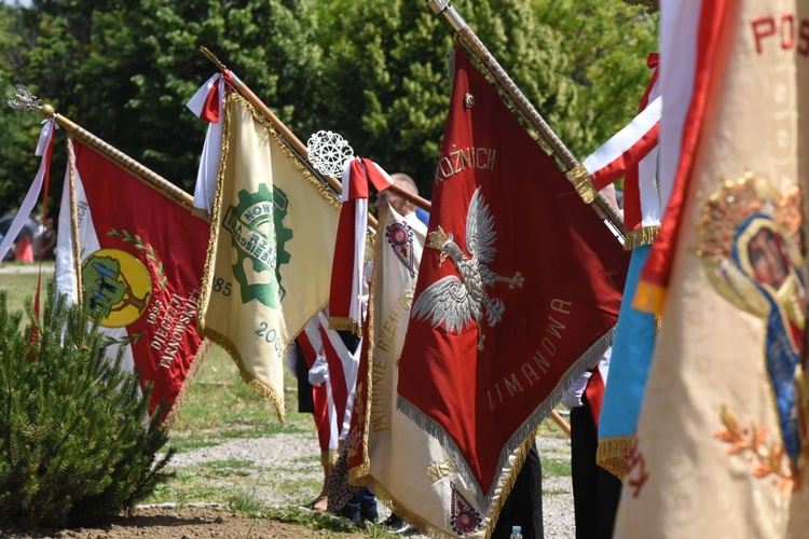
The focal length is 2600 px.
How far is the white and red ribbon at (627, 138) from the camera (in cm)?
766.4
